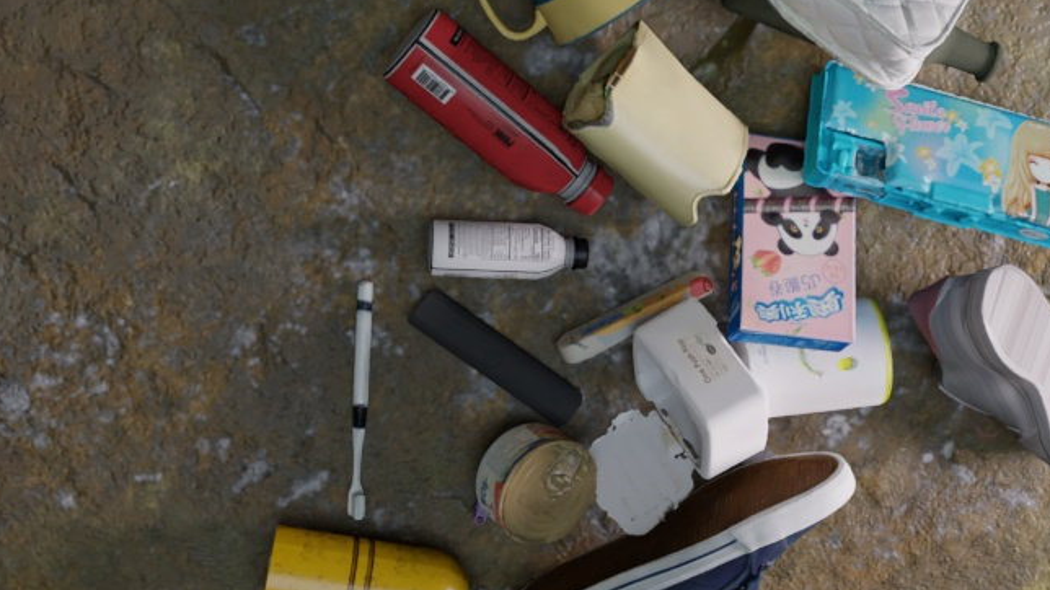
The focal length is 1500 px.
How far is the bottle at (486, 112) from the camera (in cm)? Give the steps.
Opposite edges: (407, 39), (605, 202)
Actual size across the view ≈ 18.0 cm
Size in the image = √((605 − 407)² + (202 − 39)²) = 256 px
Depth = focal length × actual size / size in the image = 1500 × 18.0 / 256 = 105.5 cm
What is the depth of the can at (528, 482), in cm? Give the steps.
Opposite edges: (474, 482), (596, 482)
Actual size across the view ≈ 9.2 cm
Size in the image = 596 − 474 = 122 px
Depth = focal length × actual size / size in the image = 1500 × 9.2 / 122 = 113.1 cm
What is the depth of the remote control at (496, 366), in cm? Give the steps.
Opposite edges: (417, 301), (576, 414)
Actual size across the view ≈ 14.7 cm
Size in the image = √((576 − 417)² + (414 − 301)²) = 195 px
Depth = focal length × actual size / size in the image = 1500 × 14.7 / 195 = 113.1 cm
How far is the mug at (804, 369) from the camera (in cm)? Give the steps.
Opposite edges: (756, 381), (888, 333)
Actual size across the view ≈ 10.7 cm
Size in the image = √((888 − 756)² + (381 − 333)²) = 140 px
Depth = focal length × actual size / size in the image = 1500 × 10.7 / 140 = 114.6 cm
